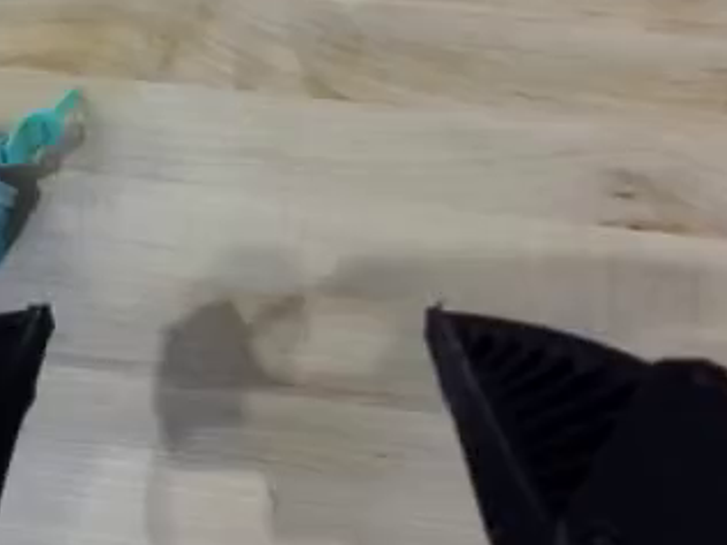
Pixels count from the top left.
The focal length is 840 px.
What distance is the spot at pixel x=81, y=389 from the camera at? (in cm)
The estimated depth of the spot at pixel x=81, y=389 from the camera is 37.0cm.
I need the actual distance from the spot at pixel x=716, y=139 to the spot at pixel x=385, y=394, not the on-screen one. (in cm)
From the spot at pixel x=716, y=139 to the spot at pixel x=385, y=394 it is 18.7cm.
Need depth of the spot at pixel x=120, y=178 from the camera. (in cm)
The spot at pixel x=120, y=178 appears at a camera distance of 37.7cm.
